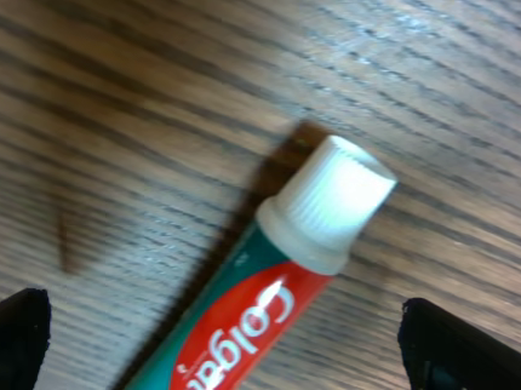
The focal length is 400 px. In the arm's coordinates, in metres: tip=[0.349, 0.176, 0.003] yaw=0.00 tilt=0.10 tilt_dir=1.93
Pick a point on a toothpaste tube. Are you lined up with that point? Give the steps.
Toothpaste tube: at (287, 257)
Spot straight below the gripper: (218, 312)
Error right in the picture ≈ 0.014 m
Error up in the picture ≈ 0.022 m
Picture right, in the arm's axes = (cos(yaw), sin(yaw)) = (cos(0.00), sin(0.00)) = (1.000, 0.000)
Picture up, in the arm's axes = (-sin(yaw), cos(yaw)) = (0.000, 1.000)
Move = error right * picture right + error up * picture up = 0.014 * (1.000, 0.000) + 0.022 * (0.000, 1.000) = (0.014, 0.022) m
Target = tip + move = (0.349, 0.176) + (0.014, 0.022) = (0.363, 0.198) m
Distance to move = sqrt(0.014^2 + 0.022^2) = 0.026 m
Lined up (within 0.02 m)? 0.026 >= 0.02, so no
